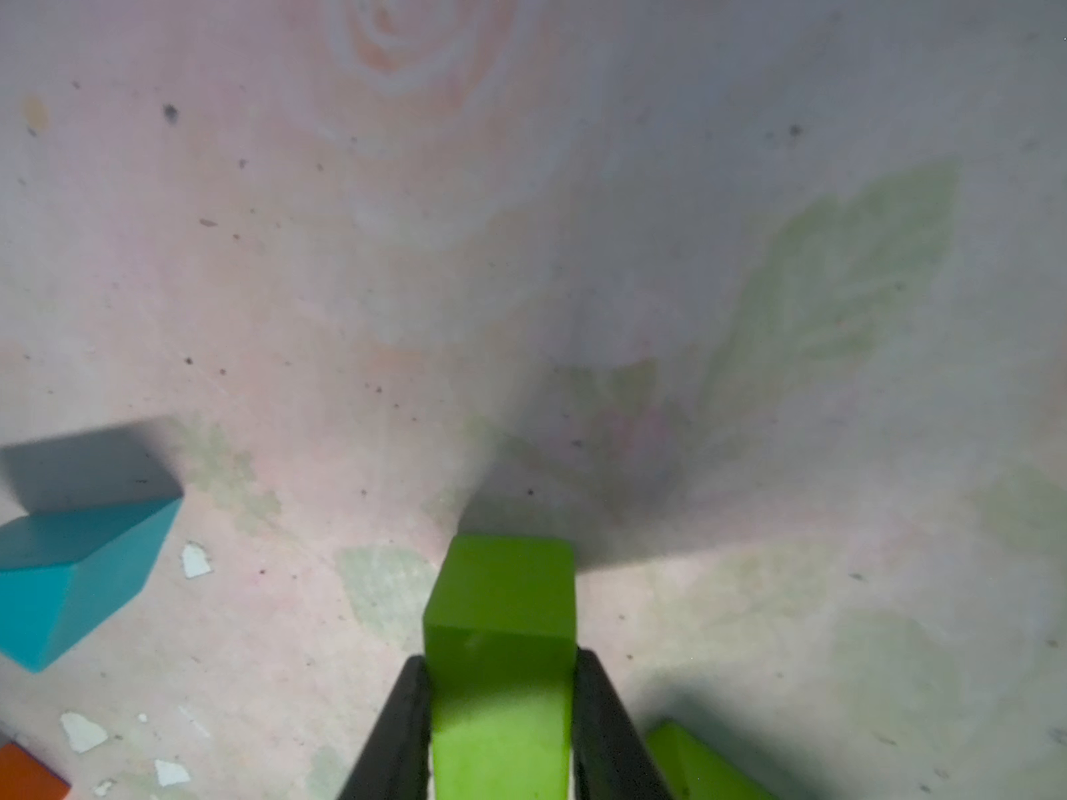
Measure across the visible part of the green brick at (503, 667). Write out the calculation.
Actual span ≈ 2.7 cm
Opposite edges: (427, 667), (573, 667)
Span in the image = 573 - 427 = 146 px
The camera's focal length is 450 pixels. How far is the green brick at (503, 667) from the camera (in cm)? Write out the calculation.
Depth = focal length * actual span / span in the image = 450 * 2.7 / 146 = 8.3 cm
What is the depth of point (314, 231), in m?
0.10
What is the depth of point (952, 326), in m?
0.09
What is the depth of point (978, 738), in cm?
11.2
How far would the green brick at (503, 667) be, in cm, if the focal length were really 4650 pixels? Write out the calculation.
Depth = focal length * actual span / span in the image = 4650 * 2.7 / 146 = 86.0 cm
